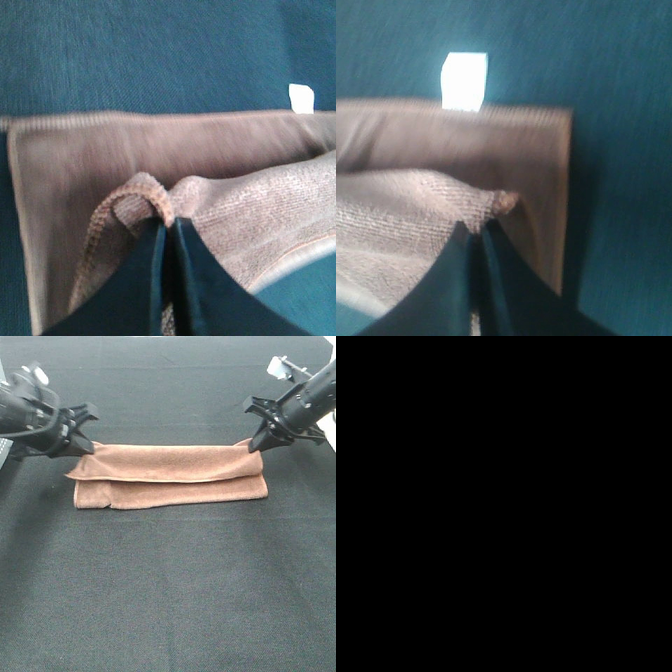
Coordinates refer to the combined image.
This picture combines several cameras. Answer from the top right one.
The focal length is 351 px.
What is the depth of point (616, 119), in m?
0.179
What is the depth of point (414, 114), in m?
0.233
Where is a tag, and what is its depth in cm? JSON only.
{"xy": [465, 81], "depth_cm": 21.7}
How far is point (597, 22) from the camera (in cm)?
18.2
